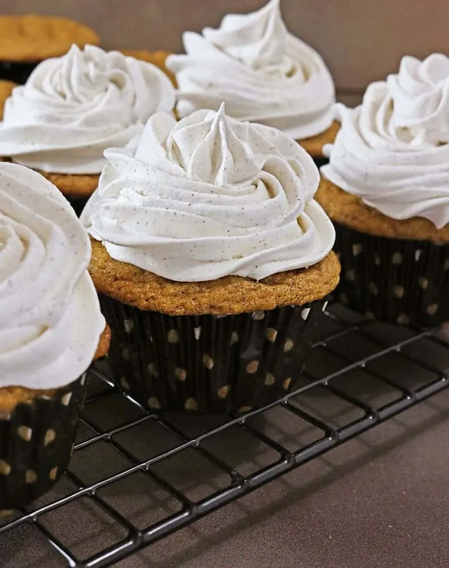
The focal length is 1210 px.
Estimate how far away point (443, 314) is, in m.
0.410
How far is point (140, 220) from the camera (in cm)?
34.2
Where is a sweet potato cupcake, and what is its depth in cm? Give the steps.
Position in the image: (210, 262)
Endpoints: (206, 110), (213, 410)
Apparent size = sqrt((213 - 206)^2 + (410 - 110)^2) = 300 px
True size: about 8.7 cm
Depth = focal length * true size / apparent size = 1210 * 8.7 / 300 = 35.1 cm
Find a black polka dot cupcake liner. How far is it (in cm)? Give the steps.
Position in the image: (209, 355)
Endpoints: (109, 359), (306, 354)
Apparent size = sqrt((306 - 109)^2 + (359 - 354)^2) = 197 px
True size: about 5.8 cm
Depth = focal length * true size / apparent size = 1210 * 5.8 / 197 = 35.6 cm
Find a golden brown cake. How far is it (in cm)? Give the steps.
Position in the image: (212, 290)
Endpoints: (94, 284), (332, 289)
Apparent size = sqrt((332 - 94)^2 + (289 - 284)^2) = 238 px
True size: about 6.8 cm
Depth = focal length * true size / apparent size = 1210 * 6.8 / 238 = 34.6 cm
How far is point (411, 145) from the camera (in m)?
0.399
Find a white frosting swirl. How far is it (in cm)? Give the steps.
Position in the image: (210, 201)
Endpoints: (95, 194), (323, 211)
Apparent size = sqrt((323 - 95)^2 + (211 - 194)^2) = 229 px
True size: about 6.6 cm
Depth = focal length * true size / apparent size = 1210 * 6.6 / 229 = 34.9 cm
